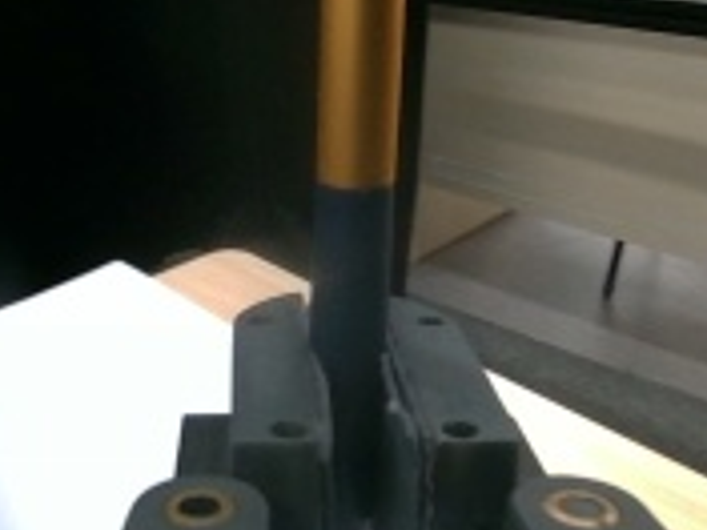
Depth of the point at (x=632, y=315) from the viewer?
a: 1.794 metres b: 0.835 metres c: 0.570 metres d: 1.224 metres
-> a
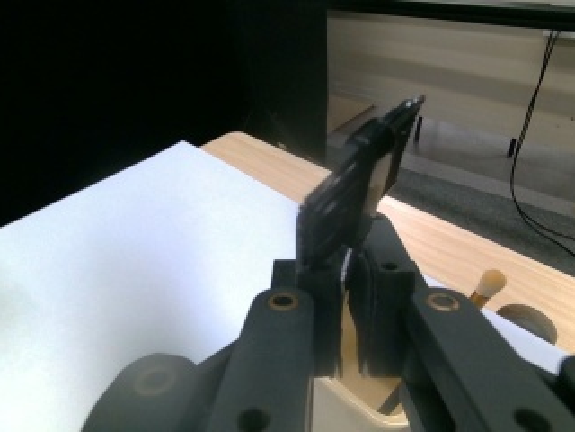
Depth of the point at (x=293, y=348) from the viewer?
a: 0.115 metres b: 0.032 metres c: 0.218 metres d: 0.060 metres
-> d
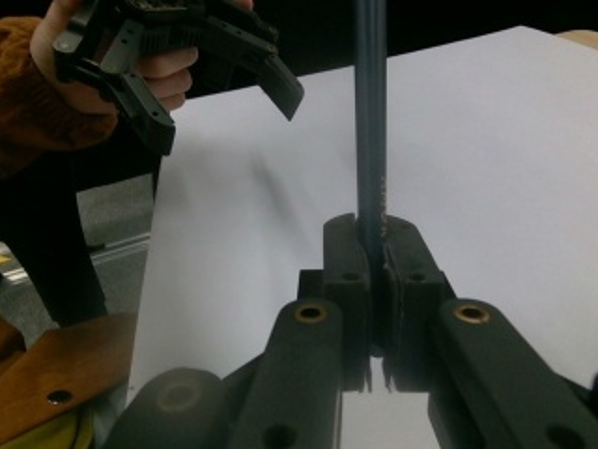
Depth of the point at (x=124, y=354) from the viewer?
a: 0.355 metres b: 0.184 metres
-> a
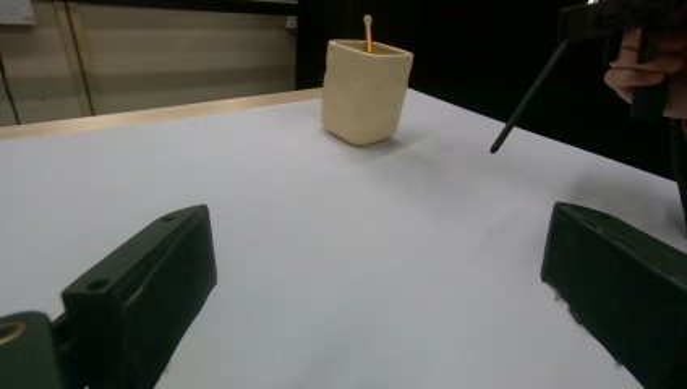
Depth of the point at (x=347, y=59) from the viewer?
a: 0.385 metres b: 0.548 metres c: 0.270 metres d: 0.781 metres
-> a
